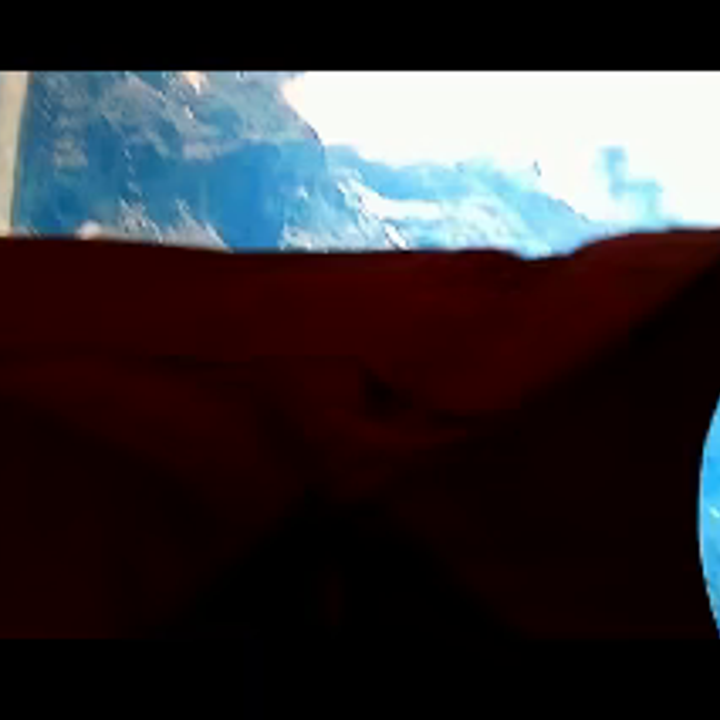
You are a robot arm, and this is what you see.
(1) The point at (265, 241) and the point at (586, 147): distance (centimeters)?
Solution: Approximately 18.5 centimetres.
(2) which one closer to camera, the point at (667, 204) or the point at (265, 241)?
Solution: The point at (667, 204) is in front.
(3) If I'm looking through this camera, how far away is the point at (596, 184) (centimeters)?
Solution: I'd say 40.0 centimetres.
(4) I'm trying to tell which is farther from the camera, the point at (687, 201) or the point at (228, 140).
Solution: The point at (228, 140) is farther.
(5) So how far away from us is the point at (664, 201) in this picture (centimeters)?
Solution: Roughly 38.8 centimetres.
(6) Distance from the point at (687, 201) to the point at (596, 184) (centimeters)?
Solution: Estimated: 4.2 centimetres.
